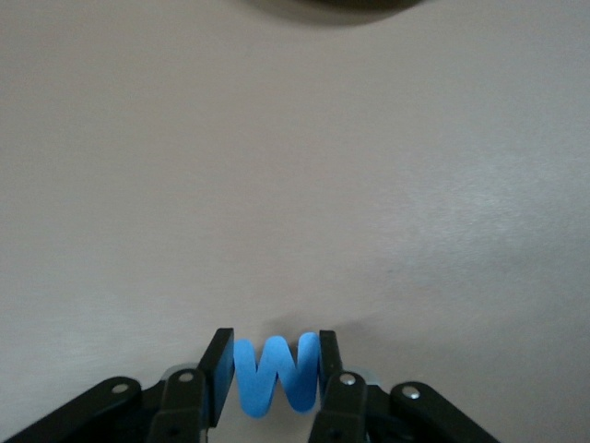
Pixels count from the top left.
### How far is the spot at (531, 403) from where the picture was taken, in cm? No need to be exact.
17 cm.

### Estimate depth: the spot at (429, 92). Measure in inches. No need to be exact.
8 in.

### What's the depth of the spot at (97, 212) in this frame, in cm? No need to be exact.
21 cm.

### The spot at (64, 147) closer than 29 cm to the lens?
Yep.

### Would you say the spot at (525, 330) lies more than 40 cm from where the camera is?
Nope.

